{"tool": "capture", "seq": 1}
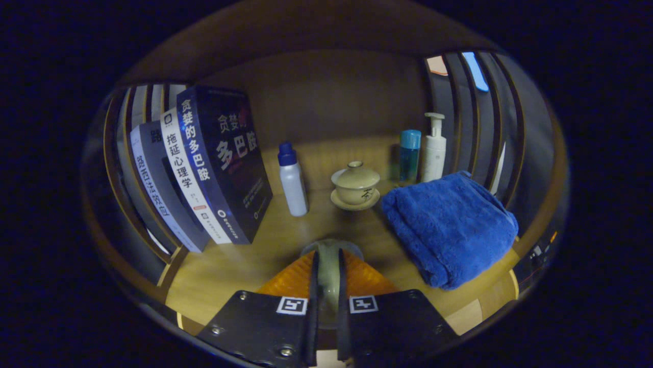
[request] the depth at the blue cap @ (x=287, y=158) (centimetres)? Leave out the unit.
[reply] 22.5
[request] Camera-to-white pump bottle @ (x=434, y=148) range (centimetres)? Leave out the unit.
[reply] 26.4
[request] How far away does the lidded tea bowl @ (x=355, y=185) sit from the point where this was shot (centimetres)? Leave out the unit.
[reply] 24.7
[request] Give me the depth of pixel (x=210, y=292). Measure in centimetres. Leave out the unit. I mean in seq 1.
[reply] 12.7
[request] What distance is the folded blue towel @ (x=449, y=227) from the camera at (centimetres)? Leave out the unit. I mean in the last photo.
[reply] 13.5
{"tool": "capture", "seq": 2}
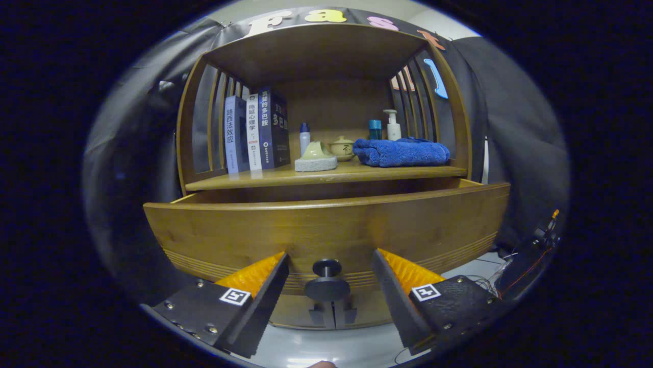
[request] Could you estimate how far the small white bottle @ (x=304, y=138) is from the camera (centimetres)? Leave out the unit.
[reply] 44.2
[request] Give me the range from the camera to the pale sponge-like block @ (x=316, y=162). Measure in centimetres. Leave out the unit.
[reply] 27.0
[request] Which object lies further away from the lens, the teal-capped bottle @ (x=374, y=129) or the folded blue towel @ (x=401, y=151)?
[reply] teal-capped bottle
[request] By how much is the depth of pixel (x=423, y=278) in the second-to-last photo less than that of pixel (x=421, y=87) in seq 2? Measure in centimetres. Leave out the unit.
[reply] 19.1
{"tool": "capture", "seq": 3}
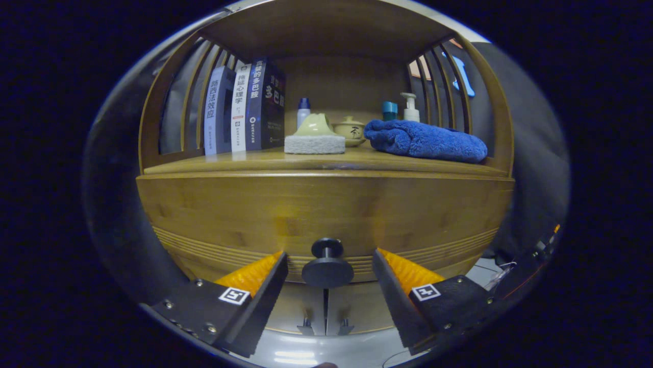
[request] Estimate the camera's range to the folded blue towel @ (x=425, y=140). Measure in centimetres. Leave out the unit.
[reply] 16.7
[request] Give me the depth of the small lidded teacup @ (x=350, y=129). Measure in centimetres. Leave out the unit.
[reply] 33.7
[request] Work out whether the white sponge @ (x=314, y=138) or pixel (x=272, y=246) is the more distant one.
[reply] white sponge @ (x=314, y=138)
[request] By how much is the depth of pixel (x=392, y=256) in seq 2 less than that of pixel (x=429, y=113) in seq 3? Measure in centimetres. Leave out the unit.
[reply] 20.8
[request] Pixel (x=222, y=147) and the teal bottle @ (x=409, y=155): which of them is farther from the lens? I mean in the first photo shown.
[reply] teal bottle @ (x=409, y=155)
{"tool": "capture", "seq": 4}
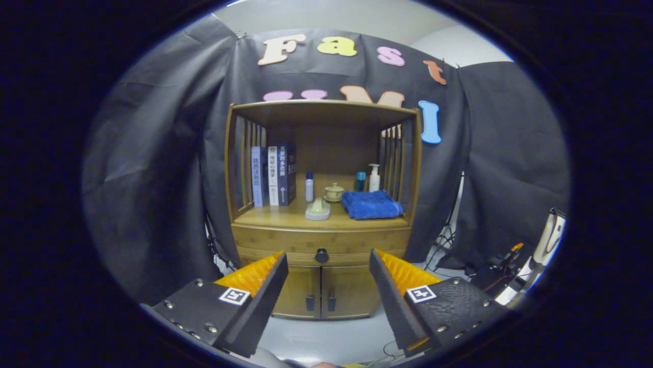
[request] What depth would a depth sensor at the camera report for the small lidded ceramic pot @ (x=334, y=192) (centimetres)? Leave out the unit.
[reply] 66.4
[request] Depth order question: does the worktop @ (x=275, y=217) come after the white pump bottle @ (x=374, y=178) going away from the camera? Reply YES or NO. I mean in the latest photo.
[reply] NO
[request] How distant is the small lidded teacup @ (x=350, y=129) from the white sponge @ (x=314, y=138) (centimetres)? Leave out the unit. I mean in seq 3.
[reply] 20.0
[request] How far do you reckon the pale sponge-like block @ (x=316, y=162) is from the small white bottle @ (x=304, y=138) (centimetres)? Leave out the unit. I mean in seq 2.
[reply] 21.2
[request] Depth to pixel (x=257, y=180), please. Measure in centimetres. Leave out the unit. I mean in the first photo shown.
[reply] 27.2
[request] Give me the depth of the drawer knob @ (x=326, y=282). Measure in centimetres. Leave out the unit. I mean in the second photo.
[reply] 11.5
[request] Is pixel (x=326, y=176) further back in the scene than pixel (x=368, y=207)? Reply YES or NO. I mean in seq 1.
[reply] YES
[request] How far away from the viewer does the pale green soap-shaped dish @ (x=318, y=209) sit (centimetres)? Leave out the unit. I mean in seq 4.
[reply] 49.6
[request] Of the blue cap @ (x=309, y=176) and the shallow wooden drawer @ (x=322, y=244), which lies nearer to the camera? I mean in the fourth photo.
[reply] shallow wooden drawer
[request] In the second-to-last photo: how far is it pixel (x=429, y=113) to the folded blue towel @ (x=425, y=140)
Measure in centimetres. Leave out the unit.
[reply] 27.5
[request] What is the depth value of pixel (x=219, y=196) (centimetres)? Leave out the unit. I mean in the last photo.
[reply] 67.3
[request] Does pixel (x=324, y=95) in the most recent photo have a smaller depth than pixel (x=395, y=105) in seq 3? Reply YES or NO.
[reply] NO
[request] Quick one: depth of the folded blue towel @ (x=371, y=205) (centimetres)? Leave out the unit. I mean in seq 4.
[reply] 50.0
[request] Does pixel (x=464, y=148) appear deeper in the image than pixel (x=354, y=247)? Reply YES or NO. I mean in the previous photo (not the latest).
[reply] YES
